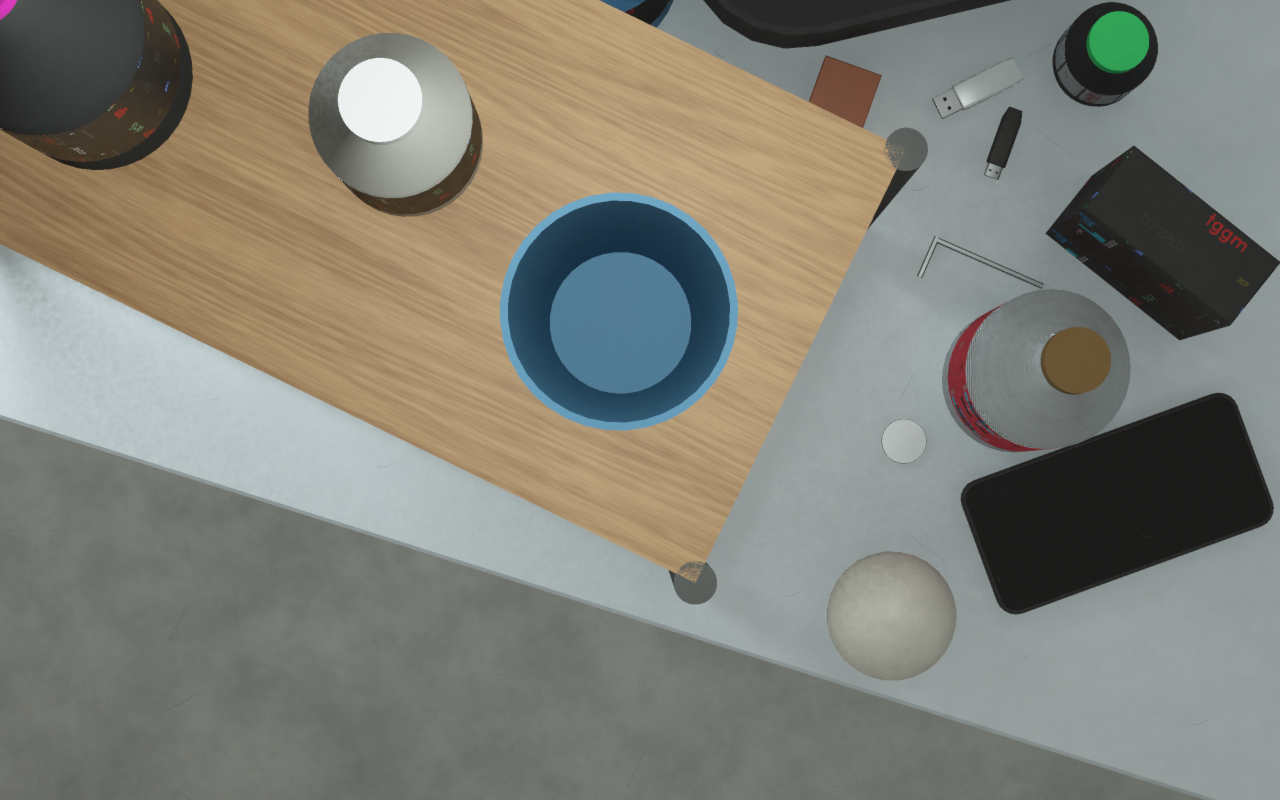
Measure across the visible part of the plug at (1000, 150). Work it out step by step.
Actual span ≈ 3.9 cm
Opposite edges: (991, 177), (1015, 108)
Apparent span = √((1015 − 991)² + (177 − 108)²) = 73 px
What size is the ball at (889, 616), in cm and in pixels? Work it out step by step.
Actual span ≈ 6.5 cm
Opposite edges: (827, 616), (955, 616)
Apparent span = 955 − 827 = 128 px
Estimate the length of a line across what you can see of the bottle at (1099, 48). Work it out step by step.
Actual span ≈ 4.6 cm
Opposite edges: (1073, 22), (1137, 86)
Apparent span = √((1137 − 1073)² + (86 − 22)²) = 91 px
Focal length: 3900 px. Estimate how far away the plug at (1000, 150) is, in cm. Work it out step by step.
Depth = focal length × actual span ÷ apparent span = 3900 × 3.9 ÷ 73 = 208.4 cm
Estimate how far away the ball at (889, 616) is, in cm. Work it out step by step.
Depth = focal length × actual span ÷ apparent span = 3900 × 6.5 ÷ 128 = 198.0 cm
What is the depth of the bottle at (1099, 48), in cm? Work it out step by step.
Depth = focal length × actual span ÷ apparent span = 3900 × 4.6 ÷ 91 = 197.1 cm
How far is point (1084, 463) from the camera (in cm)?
204.0
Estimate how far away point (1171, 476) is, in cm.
203.9
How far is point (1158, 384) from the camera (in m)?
2.049
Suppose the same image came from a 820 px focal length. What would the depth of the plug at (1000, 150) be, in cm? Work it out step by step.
Depth = focal length × actual span ÷ apparent span = 820 × 3.9 ÷ 73 = 43.8 cm
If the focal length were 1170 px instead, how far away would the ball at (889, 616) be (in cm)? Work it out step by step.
Depth = focal length × actual span ÷ apparent span = 1170 × 6.5 ÷ 128 = 59.4 cm
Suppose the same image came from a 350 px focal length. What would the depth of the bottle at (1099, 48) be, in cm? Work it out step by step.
Depth = focal length × actual span ÷ apparent span = 350 × 4.6 ÷ 91 = 17.7 cm
